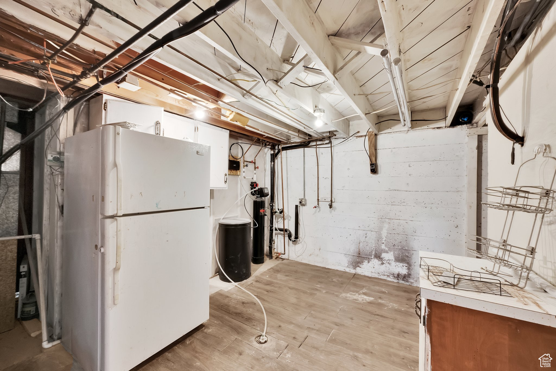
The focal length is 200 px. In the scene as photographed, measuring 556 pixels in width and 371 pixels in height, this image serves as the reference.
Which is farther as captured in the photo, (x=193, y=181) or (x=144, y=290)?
(x=193, y=181)

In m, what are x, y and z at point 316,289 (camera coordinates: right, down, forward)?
(0.53, 1.42, 2.76)

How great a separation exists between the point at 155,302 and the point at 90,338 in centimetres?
43

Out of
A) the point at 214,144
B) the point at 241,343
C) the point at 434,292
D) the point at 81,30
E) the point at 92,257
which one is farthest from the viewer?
the point at 214,144

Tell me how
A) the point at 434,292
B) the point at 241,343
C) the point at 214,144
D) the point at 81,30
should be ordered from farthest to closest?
the point at 214,144
the point at 241,343
the point at 81,30
the point at 434,292

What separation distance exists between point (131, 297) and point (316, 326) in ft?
5.48

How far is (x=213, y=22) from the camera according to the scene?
3.62 feet

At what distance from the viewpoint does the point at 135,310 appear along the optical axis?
57.4 inches

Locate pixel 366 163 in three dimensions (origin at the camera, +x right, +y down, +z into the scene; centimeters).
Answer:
(142, -35, 324)

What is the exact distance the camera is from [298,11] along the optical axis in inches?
40.5

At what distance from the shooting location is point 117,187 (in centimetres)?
138

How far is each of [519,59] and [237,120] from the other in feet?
7.26

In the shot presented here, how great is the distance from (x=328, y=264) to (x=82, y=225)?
3.28 meters

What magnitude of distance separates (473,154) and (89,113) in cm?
431

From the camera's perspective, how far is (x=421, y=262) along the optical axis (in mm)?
1273

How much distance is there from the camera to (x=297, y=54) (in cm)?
159

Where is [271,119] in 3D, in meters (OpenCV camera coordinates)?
(-0.10, -0.92, 2.81)

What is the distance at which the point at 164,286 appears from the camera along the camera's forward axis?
1639 millimetres

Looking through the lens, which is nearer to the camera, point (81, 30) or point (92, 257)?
point (81, 30)

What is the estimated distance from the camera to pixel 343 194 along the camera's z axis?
11.3 ft

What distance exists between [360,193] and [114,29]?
3.27 metres

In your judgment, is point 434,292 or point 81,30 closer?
point 434,292

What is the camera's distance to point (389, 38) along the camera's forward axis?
1.05 meters
